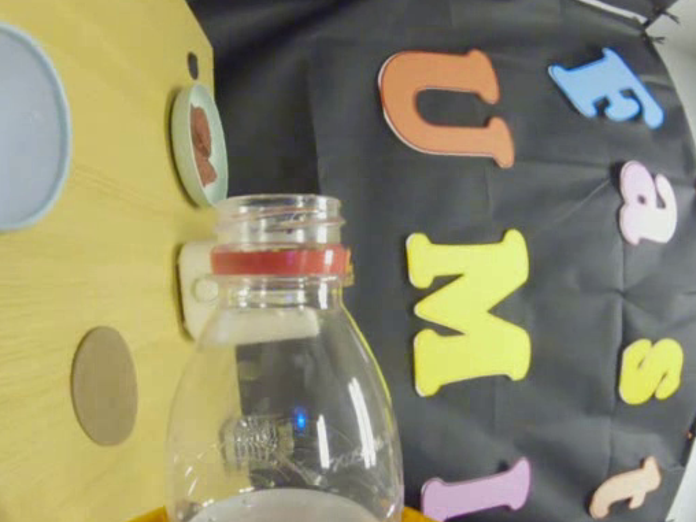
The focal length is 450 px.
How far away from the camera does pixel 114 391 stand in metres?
0.308

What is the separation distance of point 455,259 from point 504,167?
0.281 m

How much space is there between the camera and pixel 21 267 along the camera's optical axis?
225 mm

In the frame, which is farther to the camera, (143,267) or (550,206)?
(550,206)

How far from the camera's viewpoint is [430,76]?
954mm

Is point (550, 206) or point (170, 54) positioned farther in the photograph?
point (550, 206)

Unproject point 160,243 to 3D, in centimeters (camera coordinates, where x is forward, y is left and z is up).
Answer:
(50.1, 21.8, 3.0)

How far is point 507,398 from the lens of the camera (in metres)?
0.928

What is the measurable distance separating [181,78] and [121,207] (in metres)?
0.435

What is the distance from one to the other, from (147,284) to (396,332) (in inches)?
22.35

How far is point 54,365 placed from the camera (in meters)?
0.238

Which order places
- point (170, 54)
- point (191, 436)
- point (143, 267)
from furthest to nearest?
point (170, 54) → point (143, 267) → point (191, 436)

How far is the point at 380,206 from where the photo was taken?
90.5cm

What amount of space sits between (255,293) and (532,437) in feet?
3.492

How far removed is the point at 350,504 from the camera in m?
0.084

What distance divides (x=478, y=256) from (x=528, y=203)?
0.660 feet

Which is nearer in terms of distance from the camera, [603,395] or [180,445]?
[180,445]

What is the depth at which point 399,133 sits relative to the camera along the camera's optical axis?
927 millimetres

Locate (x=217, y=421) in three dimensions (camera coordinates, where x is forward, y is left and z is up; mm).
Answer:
(86, 27, -38)

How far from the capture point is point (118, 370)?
1.065 feet

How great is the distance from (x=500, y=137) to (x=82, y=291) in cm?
94.5

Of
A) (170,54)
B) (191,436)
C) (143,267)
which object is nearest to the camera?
(191,436)

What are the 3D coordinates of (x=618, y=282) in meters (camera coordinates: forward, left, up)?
(1.008, -0.698, -0.029)
